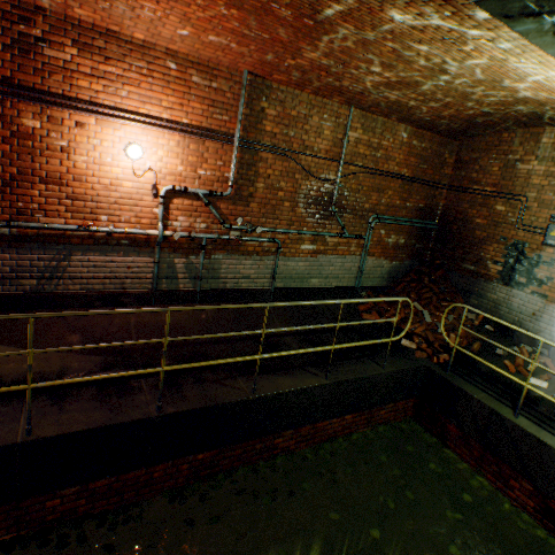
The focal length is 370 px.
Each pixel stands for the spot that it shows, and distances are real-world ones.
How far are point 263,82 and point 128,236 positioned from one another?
339 cm

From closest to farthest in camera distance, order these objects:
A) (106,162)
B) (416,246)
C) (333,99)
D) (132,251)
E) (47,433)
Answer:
(47,433), (106,162), (132,251), (333,99), (416,246)

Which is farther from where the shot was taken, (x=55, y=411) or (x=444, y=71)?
(x=444, y=71)

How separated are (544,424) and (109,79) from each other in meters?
8.10

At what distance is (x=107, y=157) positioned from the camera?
17.8 ft

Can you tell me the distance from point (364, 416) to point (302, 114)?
219 inches

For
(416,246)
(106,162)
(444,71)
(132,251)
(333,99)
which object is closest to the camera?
(444,71)

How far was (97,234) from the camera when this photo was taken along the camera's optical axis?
5716 mm

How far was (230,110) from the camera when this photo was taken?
19.6 feet

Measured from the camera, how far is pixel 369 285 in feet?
28.8

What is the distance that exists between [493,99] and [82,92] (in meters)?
6.31

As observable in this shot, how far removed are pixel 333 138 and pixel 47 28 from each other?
4.68 metres

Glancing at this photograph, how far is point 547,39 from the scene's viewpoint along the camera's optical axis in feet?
8.18

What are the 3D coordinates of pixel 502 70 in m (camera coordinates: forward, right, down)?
(4.28, 2.83, -2.60)

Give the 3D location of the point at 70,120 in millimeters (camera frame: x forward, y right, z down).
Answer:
(5076, -2805, -2167)

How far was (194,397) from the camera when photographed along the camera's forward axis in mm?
4955

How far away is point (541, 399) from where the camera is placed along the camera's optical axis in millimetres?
5963

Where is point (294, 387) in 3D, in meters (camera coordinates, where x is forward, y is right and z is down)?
(5.48, 0.27, 1.59)

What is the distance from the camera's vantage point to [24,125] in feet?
16.0

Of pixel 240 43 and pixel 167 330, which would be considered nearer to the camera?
pixel 167 330

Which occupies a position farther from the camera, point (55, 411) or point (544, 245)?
point (544, 245)

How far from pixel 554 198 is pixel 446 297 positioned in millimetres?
3028

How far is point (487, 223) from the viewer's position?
7.99m
